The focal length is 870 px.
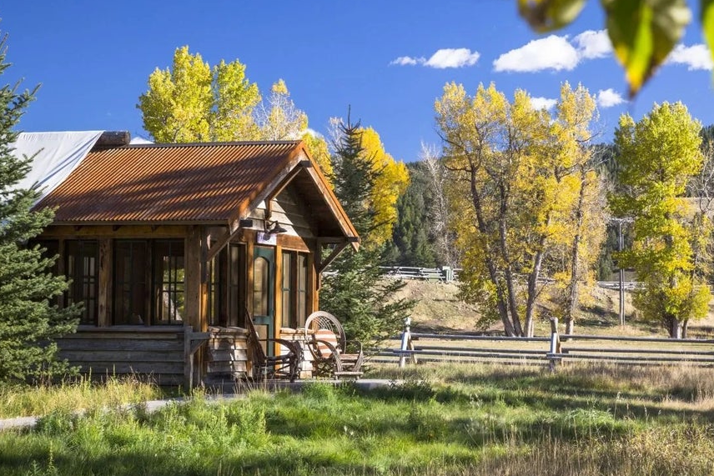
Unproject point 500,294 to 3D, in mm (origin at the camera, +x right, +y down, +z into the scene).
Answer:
(5645, 2224, 33906)

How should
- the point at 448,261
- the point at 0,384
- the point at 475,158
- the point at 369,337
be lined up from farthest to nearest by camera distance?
the point at 448,261
the point at 475,158
the point at 369,337
the point at 0,384

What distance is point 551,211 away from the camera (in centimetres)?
3244

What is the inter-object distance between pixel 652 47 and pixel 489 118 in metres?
32.5

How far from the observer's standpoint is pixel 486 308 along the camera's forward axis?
35.2 m

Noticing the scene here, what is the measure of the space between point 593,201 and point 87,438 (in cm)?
2871

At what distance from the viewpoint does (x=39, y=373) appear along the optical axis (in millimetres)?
13104

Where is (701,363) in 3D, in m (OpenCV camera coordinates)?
(10.37, 3.79, 25.73)

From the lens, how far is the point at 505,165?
109 feet

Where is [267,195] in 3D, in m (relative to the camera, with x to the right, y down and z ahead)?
(-1.52, -0.72, 14.87)

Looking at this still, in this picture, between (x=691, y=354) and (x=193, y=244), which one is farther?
(x=691, y=354)

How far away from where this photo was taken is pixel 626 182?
34.4 m

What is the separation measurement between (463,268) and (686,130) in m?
10.3

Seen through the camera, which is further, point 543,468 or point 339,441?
point 339,441

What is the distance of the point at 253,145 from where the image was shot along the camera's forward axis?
1657 cm

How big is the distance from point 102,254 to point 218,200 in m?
2.24

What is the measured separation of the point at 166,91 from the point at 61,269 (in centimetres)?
1966

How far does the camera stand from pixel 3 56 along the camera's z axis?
13029mm

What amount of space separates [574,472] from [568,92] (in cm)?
2755

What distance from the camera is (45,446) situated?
900 cm

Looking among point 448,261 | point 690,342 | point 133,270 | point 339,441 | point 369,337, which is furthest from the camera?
point 448,261

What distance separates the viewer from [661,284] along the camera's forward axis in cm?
3472

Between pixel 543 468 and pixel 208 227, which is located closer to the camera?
pixel 543 468
